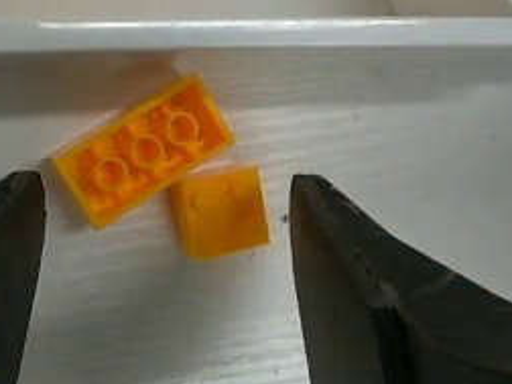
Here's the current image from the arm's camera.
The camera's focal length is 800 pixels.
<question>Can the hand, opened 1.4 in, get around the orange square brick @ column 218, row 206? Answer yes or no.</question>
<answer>Yes.</answer>
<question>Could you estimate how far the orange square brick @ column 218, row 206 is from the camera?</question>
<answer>156 mm.</answer>
